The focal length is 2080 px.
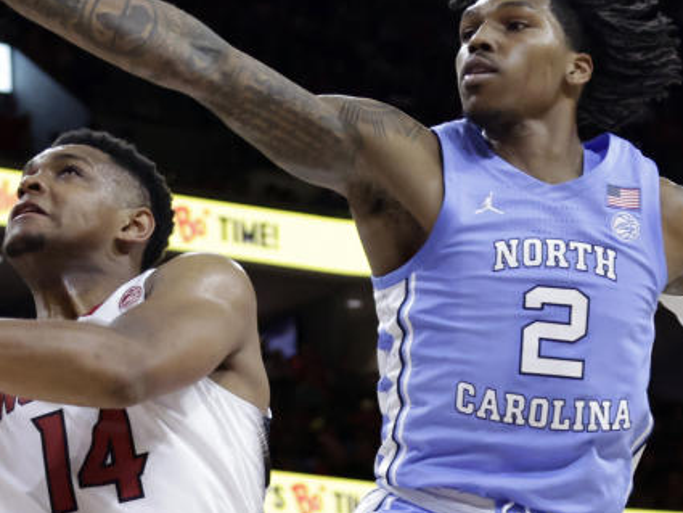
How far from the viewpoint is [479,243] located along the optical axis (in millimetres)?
4014

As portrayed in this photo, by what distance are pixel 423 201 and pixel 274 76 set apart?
417 mm

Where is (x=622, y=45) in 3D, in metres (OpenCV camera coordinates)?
(0.59, -0.44, 4.41)

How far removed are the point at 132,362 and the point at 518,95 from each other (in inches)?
43.7

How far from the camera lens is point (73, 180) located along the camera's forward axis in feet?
13.6

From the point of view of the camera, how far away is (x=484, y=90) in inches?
163

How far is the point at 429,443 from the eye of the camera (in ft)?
13.0

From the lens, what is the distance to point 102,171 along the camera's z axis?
4.20 metres

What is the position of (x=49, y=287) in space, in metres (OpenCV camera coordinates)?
(-0.59, 0.06, 4.16)

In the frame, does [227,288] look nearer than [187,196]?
Yes

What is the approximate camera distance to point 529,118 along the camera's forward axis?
421 centimetres

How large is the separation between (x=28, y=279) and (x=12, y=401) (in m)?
0.35

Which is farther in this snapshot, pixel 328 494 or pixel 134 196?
pixel 328 494

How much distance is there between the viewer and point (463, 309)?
399 centimetres

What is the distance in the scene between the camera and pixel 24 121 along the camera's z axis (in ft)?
67.0

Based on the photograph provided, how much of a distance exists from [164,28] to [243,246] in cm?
1580

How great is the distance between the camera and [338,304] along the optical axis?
23.6 meters

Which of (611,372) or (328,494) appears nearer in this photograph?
(611,372)

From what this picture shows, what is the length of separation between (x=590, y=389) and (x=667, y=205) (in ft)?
1.79

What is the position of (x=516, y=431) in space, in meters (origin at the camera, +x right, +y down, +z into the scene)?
(0.33, 0.33, 3.92)

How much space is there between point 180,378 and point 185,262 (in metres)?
0.36
